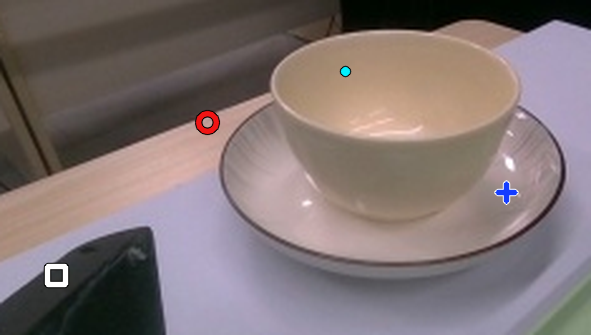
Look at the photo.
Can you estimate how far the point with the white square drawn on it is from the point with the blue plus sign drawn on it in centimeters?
about 25.6 cm
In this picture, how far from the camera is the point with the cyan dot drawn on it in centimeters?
about 31.4 cm
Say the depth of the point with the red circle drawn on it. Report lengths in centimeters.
about 44.2 cm
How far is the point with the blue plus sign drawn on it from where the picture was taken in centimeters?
about 28.5 cm
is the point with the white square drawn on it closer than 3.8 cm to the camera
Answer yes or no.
no
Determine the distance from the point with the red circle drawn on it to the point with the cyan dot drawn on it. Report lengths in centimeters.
about 16.1 cm
